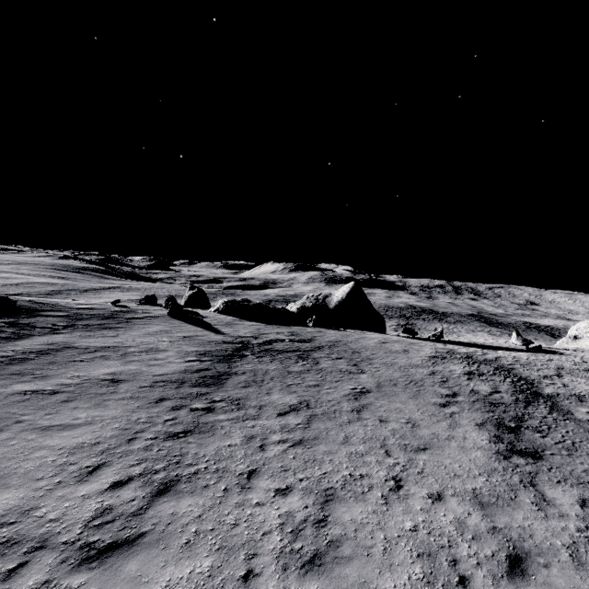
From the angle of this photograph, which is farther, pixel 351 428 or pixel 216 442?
pixel 351 428

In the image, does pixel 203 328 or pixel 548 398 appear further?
pixel 203 328

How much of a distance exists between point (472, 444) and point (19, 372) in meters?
19.2

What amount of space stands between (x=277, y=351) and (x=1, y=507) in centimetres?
1482

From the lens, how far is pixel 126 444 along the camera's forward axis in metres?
9.08

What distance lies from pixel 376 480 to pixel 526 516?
367cm

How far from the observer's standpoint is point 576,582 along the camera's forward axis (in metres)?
5.83

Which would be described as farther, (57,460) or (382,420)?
(382,420)

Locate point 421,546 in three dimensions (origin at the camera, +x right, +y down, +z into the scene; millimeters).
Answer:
(2733, 5435, 6359)

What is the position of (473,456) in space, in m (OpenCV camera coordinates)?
(6.05, 5.46, 9.95)

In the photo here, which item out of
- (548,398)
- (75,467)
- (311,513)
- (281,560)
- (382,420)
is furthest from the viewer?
(548,398)

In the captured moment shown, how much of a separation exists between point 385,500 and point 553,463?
676cm

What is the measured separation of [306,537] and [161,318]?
2294 cm

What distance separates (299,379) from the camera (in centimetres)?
1566

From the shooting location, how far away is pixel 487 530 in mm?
6914

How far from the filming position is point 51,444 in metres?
8.74

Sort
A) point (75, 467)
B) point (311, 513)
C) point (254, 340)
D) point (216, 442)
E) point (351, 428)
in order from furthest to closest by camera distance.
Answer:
point (254, 340)
point (351, 428)
point (216, 442)
point (75, 467)
point (311, 513)

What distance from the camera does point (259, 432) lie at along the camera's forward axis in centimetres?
1035

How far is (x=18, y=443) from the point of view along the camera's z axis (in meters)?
8.70

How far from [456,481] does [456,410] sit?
5.58 m

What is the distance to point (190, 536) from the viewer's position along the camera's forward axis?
616 cm

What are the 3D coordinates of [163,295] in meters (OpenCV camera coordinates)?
(-33.40, 0.35, 75.00)

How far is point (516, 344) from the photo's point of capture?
36.2 metres
